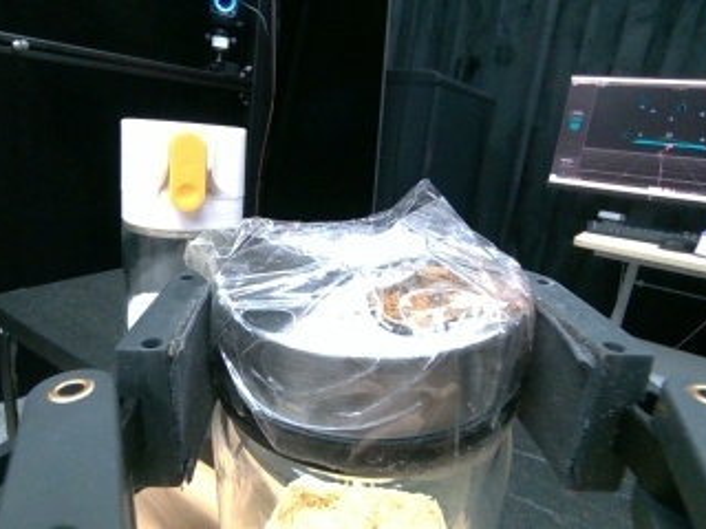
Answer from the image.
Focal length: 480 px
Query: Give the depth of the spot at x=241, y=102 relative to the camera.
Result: ~1.45 m
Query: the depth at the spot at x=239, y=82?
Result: ~1.37 m
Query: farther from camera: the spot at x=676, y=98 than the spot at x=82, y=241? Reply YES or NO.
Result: YES
